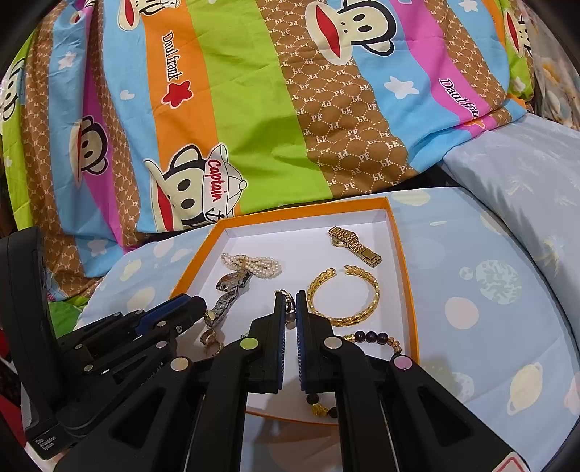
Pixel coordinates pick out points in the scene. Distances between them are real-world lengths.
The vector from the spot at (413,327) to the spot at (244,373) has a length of 10.1 centimeters.
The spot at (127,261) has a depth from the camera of 34.7 centimeters.
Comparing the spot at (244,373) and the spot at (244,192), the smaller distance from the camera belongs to the spot at (244,373).
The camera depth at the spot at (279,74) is 31.9 centimeters.
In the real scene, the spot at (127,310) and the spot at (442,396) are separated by 33.6 centimeters, point to point.
